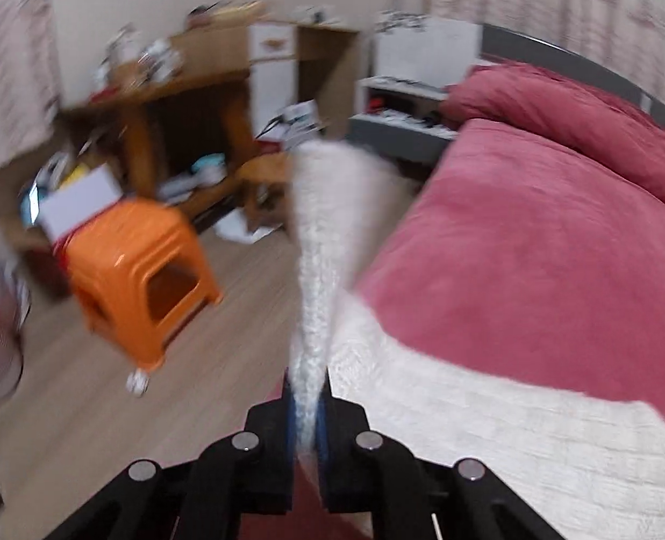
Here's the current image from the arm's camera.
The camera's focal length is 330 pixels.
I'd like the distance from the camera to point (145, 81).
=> 82.0 centimeters
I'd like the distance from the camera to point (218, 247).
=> 104.5 centimeters
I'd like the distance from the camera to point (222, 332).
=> 77.4 centimeters
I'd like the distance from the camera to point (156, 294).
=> 77.6 centimeters
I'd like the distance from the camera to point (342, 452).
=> 7.5 centimeters
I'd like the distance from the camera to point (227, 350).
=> 73.4 centimeters
